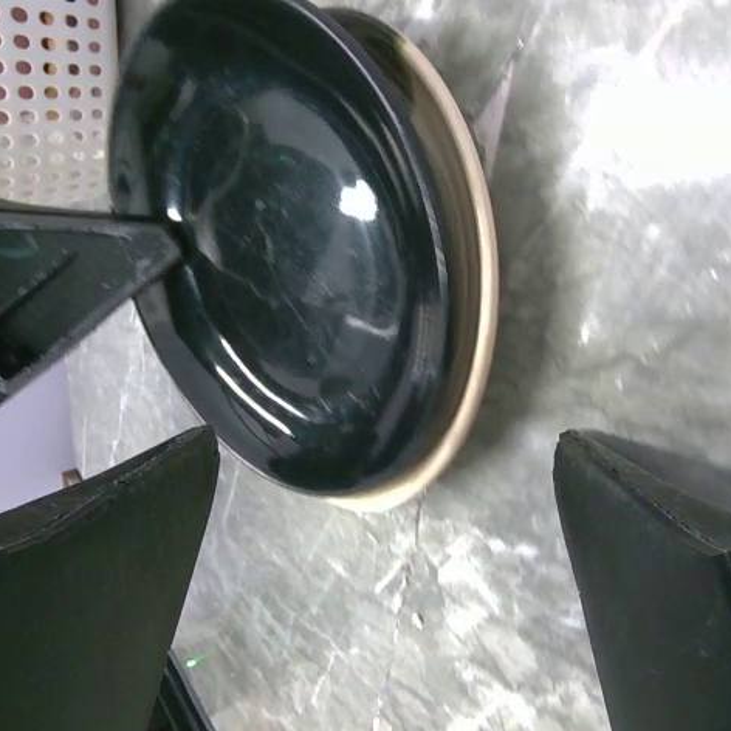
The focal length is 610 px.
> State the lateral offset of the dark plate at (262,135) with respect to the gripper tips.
For the fingers to line up with the dark plate at (262,135), the hand should shift 0.037 m to the left.
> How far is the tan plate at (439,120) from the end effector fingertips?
Right now, the tan plate at (439,120) is 0.077 m from the gripper tips.
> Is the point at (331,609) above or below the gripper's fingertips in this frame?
In the frame, the point at (331,609) is below the gripper's fingertips.
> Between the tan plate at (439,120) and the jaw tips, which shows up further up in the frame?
In the frame, the tan plate at (439,120) appears further up.
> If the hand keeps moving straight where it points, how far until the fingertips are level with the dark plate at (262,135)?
The dark plate at (262,135) lies ahead of the gripper tips, along the gripper axis, by 0.086 m.
